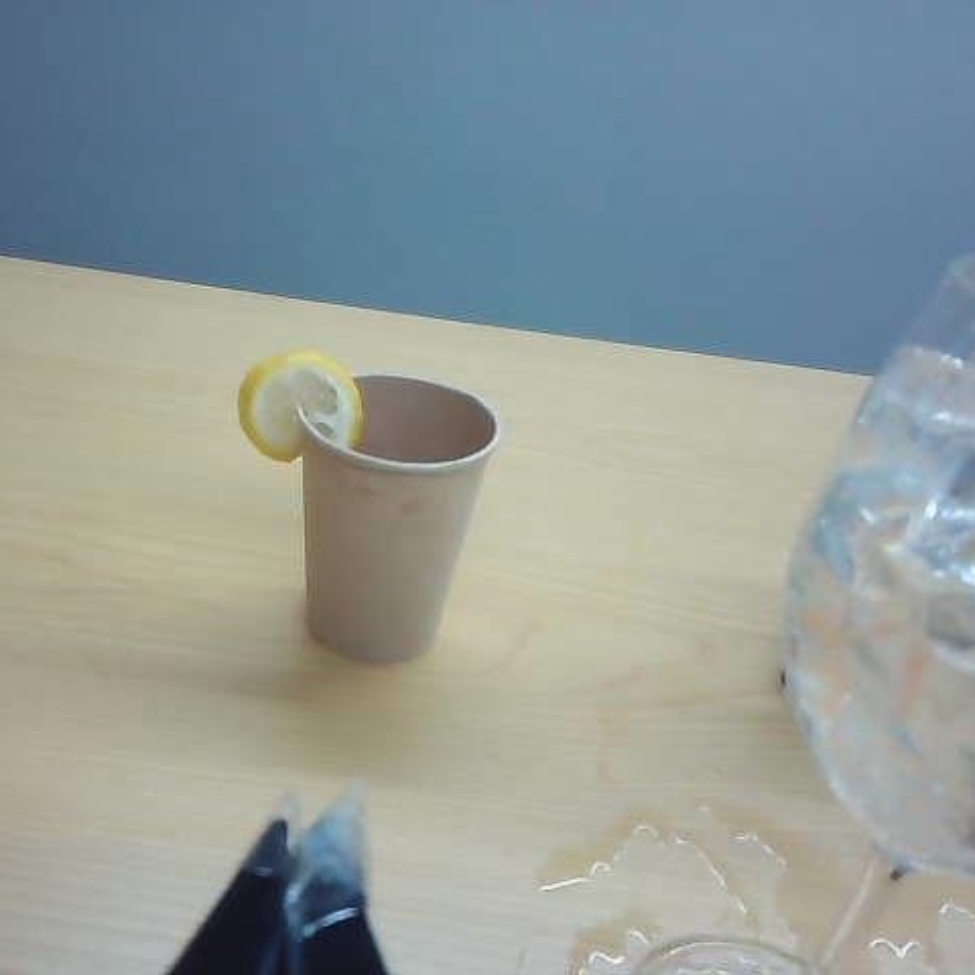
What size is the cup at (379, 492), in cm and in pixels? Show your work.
Actual size ≈ 11.1 cm
Edges: (330, 648), (417, 377)
Size in pixels = sqrt((417 - 330)^2 + (648 - 377)^2) = 285 px
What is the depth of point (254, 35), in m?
0.639
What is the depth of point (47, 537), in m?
0.406
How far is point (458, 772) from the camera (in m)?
0.312
